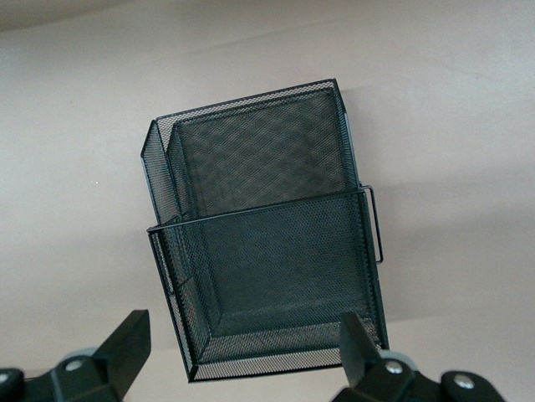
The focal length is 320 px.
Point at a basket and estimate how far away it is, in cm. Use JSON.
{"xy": [262, 238], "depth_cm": 51.3}
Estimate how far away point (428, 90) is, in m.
0.46
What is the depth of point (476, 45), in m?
0.44
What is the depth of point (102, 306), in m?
0.57
